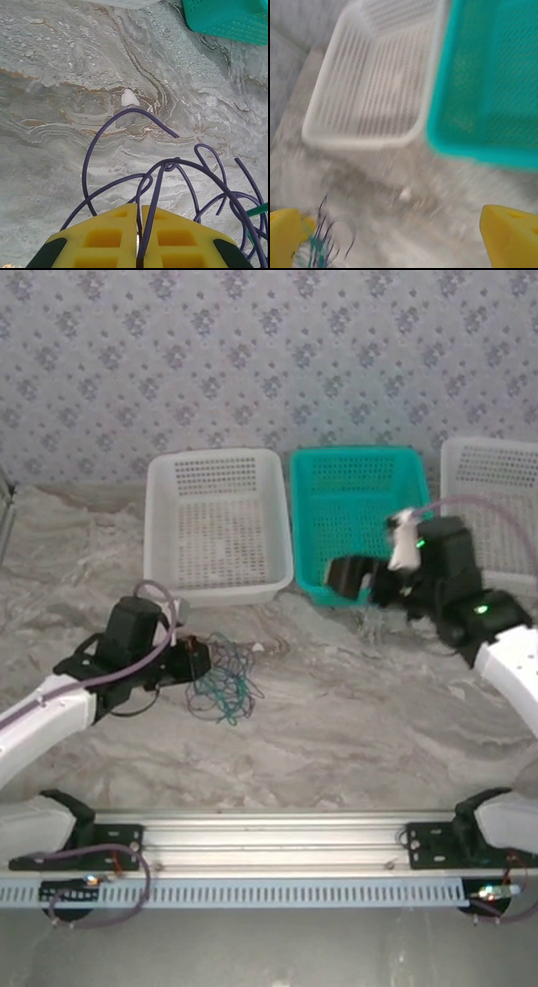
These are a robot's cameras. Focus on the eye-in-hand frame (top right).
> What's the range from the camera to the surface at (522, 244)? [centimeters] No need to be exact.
7 cm
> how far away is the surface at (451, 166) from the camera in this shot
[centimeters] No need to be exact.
35 cm
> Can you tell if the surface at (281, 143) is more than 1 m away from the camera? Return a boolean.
False
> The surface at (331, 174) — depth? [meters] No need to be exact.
0.48 m
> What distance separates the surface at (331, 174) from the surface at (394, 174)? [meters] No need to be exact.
0.17 m
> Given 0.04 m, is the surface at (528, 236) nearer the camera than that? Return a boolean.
False
